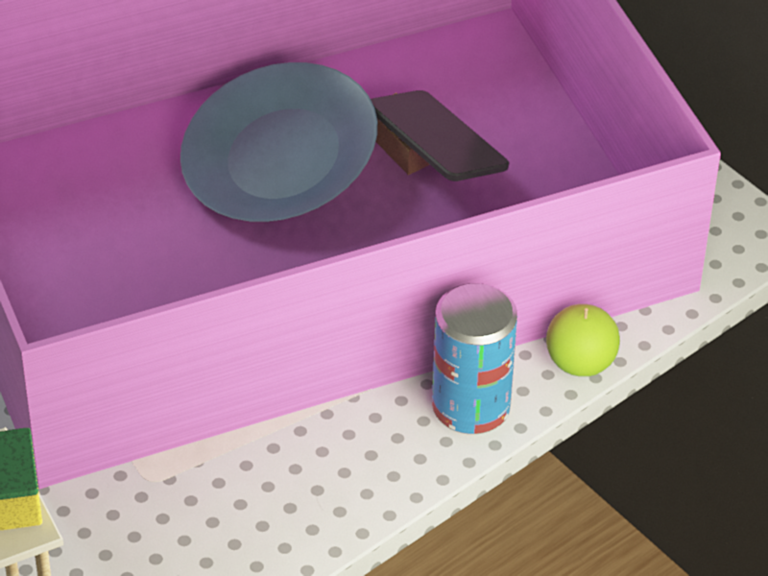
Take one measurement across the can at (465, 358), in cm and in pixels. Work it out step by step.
True size ≈ 6.5 cm
Opposite edges: (434, 357), (514, 360)
Size in the image = √((514 − 434)² + (360 − 357)²) = 80 px
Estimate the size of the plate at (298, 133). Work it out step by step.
True size ≈ 18.0 cm
Opposite edges: (185, 178), (372, 104)
Size in the image = √((372 − 185)² + (178 − 104)²) = 201 px
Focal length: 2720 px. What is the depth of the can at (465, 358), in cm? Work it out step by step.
Depth = focal length × true size ÷ size in the image = 2720 × 6.5 ÷ 80 = 221.0 cm
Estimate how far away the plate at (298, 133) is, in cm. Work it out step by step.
Depth = focal length × true size ÷ size in the image = 2720 × 18.0 ÷ 201 = 243.6 cm
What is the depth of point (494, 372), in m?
2.20
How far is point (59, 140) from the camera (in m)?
2.48
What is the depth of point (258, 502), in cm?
221.0
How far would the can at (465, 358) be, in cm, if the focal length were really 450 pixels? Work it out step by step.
Depth = focal length × true size ÷ size in the image = 450 × 6.5 ÷ 80 = 36.6 cm
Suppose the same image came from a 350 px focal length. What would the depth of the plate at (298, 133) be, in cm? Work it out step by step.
Depth = focal length × true size ÷ size in the image = 350 × 18.0 ÷ 201 = 31.3 cm
